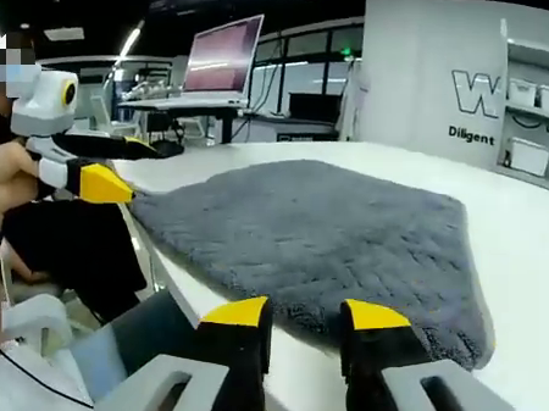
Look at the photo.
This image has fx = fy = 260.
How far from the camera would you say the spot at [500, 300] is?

That's 13.3 centimetres.

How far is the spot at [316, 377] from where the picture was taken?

Roughly 10.1 centimetres.

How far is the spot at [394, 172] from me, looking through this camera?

I'd estimate 56.1 centimetres.

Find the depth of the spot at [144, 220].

Looks like 21.8 centimetres.

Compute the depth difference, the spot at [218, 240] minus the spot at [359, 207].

Around -8.9 centimetres, I think.

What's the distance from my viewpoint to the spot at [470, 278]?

I'd say 15.0 centimetres.

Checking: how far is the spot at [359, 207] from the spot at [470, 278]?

About 15.5 centimetres, straight-line.

